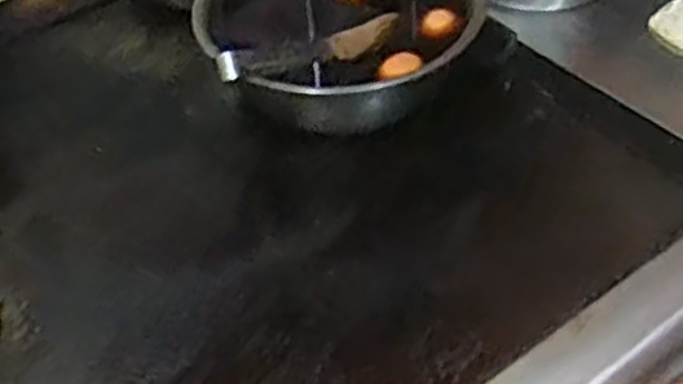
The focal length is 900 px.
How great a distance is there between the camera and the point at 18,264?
755mm

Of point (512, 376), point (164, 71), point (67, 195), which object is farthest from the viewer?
point (164, 71)

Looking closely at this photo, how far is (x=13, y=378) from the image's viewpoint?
0.683m

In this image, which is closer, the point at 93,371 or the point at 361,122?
the point at 93,371

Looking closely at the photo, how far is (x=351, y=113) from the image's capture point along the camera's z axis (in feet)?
2.668

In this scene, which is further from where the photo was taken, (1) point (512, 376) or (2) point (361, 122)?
(2) point (361, 122)

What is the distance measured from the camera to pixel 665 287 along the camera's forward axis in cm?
71.6

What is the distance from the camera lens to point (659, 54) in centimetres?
92.1

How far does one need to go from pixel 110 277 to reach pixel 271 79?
0.215 metres

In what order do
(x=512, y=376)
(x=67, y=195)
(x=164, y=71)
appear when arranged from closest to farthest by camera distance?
(x=512, y=376)
(x=67, y=195)
(x=164, y=71)

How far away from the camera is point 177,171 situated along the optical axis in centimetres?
82.8

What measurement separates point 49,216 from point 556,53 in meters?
0.534

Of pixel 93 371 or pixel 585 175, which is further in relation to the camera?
pixel 585 175

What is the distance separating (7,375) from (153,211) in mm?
189

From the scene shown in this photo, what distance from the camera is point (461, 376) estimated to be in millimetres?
652

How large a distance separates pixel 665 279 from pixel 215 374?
1.168 ft

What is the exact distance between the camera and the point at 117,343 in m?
0.707

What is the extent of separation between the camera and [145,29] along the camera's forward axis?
0.999 meters

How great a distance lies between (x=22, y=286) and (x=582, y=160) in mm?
503

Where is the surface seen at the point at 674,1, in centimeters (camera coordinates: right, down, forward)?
(35.4, -20.3, 95.0)

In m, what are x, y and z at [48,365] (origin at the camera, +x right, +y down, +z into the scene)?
(-0.224, 0.132, 0.691)

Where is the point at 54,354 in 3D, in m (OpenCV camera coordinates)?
(-0.221, 0.125, 0.697)

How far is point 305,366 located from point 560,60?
1.487 ft
